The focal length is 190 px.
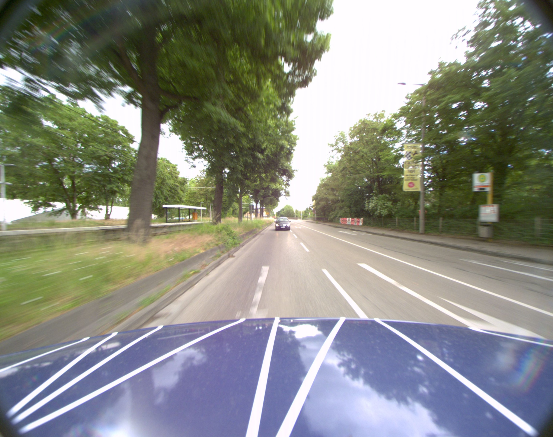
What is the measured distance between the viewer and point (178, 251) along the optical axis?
592 cm

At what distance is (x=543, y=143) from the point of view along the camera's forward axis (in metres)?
9.12

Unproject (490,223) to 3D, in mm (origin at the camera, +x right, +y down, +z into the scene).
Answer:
(10802, 151, 9846)

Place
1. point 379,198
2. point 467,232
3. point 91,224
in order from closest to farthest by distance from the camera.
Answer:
point 467,232, point 91,224, point 379,198

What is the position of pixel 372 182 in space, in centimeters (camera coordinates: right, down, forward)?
(1320, -527, 2694)

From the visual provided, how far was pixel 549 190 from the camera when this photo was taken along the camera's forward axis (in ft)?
31.1

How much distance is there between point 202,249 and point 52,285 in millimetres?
4318

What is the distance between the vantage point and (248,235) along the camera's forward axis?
15080 mm

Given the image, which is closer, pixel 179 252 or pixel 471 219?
pixel 179 252

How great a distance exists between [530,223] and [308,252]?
33.6 feet

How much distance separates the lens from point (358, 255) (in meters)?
7.97

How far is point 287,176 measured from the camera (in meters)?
15.8

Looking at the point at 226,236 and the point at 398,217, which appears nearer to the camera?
the point at 226,236

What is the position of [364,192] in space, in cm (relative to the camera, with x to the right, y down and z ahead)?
(1487, -475, 3310)

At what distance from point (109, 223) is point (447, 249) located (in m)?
28.3

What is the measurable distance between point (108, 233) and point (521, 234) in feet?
90.3

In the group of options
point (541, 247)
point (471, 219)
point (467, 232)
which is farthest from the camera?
point (471, 219)

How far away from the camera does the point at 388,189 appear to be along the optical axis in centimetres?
2506

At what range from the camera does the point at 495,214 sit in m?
9.65

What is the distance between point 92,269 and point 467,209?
58.2ft

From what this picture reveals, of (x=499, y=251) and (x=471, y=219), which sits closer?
(x=499, y=251)

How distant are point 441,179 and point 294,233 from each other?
1451cm

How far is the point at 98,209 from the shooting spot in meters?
24.0
